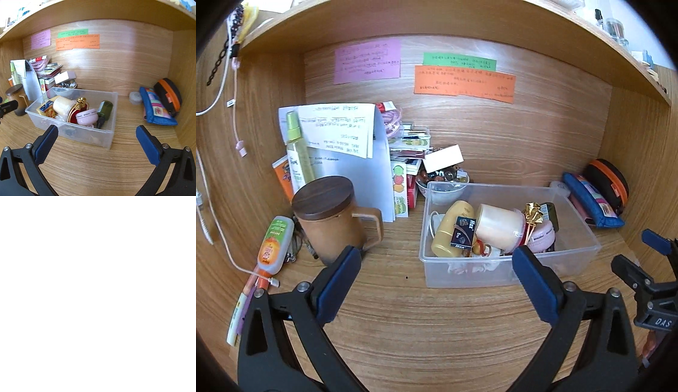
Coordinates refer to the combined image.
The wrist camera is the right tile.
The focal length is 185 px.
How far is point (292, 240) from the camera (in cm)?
24.0
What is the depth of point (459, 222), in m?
0.243
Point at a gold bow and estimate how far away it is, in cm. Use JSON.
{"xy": [533, 212], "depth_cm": 24.0}
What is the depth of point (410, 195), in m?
0.332
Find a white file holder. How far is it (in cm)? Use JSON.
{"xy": [365, 168], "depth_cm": 28.2}
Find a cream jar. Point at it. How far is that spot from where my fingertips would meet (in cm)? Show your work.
Where the fingertips would meet: pixel (436, 243), depth ≈ 13.1 cm
Cream jar: pixel (499, 227), depth ≈ 23.7 cm
Forward = object depth − fingertip depth = 23.7 − 13.1 = 10.6 cm
Right of the fingertips ≈ 8.4 cm
Down from the fingertips ≈ 0.9 cm
Distance = √(forward² + right² + down²) = √(10.6² + 8.4² + 0.9²) = 13.6 cm
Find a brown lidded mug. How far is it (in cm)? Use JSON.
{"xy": [328, 219], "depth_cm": 18.3}
